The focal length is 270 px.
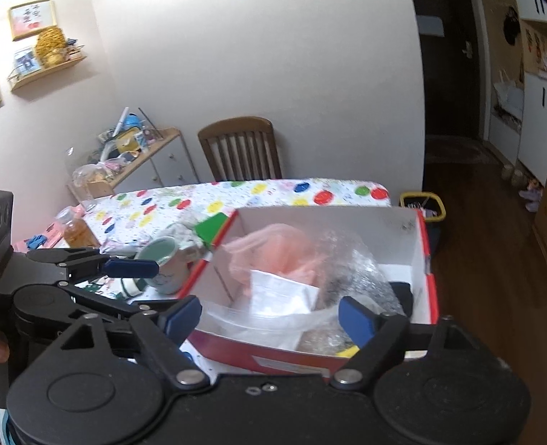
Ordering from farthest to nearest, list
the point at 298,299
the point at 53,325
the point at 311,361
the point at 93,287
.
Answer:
the point at 93,287 > the point at 298,299 > the point at 311,361 > the point at 53,325

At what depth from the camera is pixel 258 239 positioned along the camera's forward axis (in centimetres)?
32.8

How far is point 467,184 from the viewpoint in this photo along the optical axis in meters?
1.665

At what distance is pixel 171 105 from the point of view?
1277 mm

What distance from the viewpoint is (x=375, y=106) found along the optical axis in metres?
1.063

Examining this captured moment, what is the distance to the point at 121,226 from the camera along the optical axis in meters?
0.682

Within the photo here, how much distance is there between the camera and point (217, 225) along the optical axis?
0.506m

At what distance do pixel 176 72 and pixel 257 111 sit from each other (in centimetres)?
48.1

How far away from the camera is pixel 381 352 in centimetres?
7.0

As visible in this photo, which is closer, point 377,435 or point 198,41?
point 377,435

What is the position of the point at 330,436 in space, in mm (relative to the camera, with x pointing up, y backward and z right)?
(-42, -39, 12)

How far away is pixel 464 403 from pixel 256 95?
130.5 cm

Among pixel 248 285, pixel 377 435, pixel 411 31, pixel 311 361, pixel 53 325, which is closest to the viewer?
pixel 377 435

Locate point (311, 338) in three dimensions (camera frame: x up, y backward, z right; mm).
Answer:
(-128, -275, 42)

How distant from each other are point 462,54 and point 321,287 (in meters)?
2.873

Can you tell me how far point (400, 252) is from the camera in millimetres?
356

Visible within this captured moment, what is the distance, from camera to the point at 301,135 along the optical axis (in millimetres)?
1247

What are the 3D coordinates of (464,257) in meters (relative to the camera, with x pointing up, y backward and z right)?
(-0.172, -1.168, 1.029)

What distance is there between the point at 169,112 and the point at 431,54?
7.772ft

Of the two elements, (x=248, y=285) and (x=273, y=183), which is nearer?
(x=248, y=285)

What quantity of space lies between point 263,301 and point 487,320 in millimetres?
1165

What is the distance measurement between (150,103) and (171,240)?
121.3cm

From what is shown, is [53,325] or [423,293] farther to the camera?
[423,293]
